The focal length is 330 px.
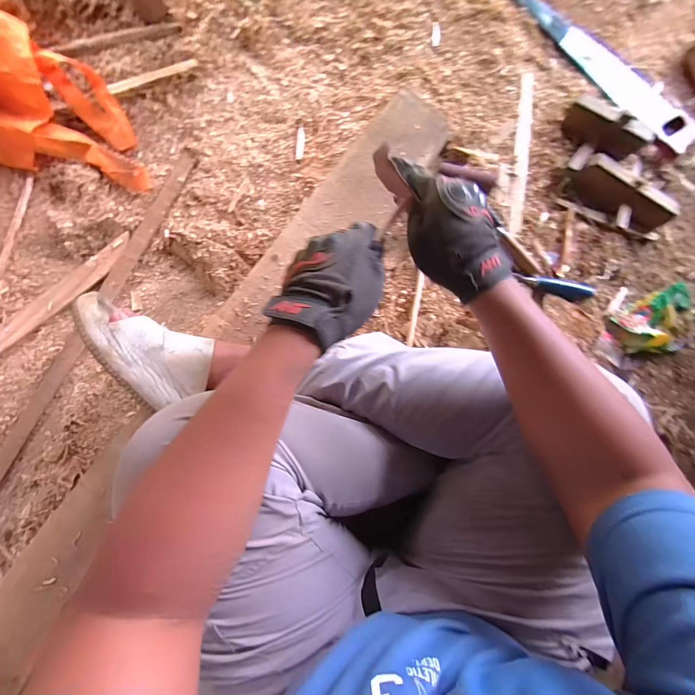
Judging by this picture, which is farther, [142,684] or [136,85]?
[136,85]

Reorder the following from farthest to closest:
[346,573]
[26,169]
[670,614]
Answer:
[26,169] > [346,573] > [670,614]

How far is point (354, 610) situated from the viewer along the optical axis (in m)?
0.370

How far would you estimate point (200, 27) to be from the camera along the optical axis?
0.611 m

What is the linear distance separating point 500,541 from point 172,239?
26.28 inches

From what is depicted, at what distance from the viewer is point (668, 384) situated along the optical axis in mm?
622

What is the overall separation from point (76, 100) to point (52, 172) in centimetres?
12.9

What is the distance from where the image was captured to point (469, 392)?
0.409 meters

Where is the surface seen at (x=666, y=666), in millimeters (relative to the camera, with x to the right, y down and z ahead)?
(189, 189, 196)

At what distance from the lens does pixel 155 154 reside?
608 millimetres

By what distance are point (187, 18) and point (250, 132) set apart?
0.220 meters

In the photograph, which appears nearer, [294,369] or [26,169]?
[294,369]

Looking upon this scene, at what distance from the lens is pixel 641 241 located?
658 millimetres

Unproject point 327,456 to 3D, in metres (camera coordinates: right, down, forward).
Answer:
(-0.024, 0.128, 0.391)

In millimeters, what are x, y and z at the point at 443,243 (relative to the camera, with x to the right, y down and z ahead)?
(95, -103, 329)

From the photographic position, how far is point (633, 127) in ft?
1.968

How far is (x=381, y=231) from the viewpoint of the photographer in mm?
362

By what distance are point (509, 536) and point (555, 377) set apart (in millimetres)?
201

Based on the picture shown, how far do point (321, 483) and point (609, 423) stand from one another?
0.292 metres

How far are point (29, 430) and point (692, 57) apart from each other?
1.436 m

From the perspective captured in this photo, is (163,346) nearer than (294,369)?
No

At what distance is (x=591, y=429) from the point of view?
305 mm

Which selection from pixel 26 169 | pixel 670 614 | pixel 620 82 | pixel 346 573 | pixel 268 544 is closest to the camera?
pixel 670 614
